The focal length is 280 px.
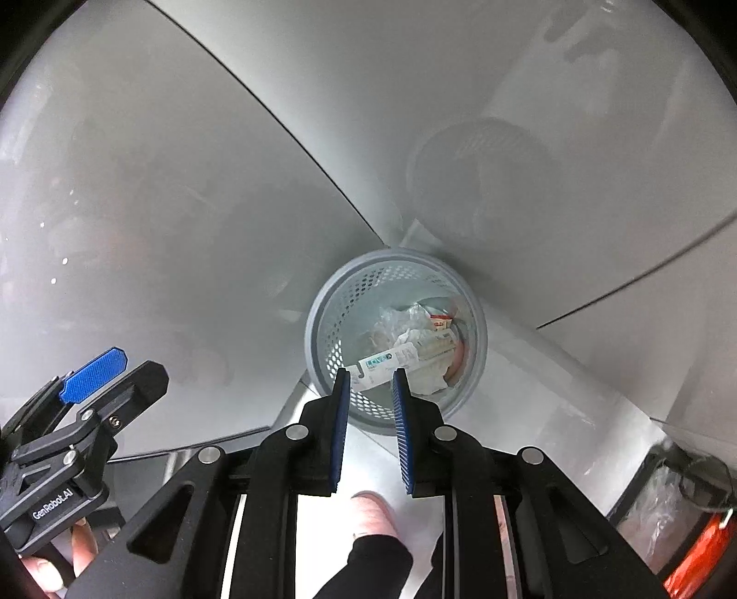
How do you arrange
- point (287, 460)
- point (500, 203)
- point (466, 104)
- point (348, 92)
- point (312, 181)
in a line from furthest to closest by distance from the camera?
point (312, 181), point (500, 203), point (348, 92), point (466, 104), point (287, 460)

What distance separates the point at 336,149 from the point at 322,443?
27.3 cm

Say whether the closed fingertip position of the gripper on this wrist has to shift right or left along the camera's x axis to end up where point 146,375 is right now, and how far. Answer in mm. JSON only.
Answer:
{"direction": "left", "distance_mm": 119}

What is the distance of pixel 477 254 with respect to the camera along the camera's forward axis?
33.2cm

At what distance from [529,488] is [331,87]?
22.8 centimetres

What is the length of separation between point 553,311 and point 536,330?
197 millimetres

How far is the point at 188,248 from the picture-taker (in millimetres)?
251

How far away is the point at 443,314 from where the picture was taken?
0.543 metres

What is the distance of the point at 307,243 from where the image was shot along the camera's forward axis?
1.387 ft

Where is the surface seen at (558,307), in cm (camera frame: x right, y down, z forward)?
(24.1, -0.9, 30.4)

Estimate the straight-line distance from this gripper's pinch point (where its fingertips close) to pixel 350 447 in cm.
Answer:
60.0

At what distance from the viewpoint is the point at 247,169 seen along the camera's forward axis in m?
0.258

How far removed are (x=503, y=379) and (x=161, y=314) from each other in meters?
0.637

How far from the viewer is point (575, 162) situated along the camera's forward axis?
3.74 inches

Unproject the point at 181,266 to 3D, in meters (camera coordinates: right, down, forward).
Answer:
(-0.204, -0.052, 0.255)

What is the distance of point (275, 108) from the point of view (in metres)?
0.210

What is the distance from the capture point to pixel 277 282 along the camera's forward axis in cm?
41.6

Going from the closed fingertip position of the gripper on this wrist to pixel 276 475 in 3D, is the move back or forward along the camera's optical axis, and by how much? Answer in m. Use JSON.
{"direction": "back", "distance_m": 0.069}

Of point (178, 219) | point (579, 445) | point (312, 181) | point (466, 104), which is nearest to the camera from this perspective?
point (466, 104)

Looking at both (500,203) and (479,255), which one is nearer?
(500,203)

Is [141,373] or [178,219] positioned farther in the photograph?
[178,219]

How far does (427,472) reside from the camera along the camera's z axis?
0.069 meters

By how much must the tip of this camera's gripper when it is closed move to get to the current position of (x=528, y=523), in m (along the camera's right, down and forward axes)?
(0.037, 0.014, -0.083)

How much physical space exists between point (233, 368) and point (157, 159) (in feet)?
1.148

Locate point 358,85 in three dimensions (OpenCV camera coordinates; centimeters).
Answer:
(-0.7, -14.0, 13.2)

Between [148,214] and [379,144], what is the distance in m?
0.217

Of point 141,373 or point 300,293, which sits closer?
point 141,373
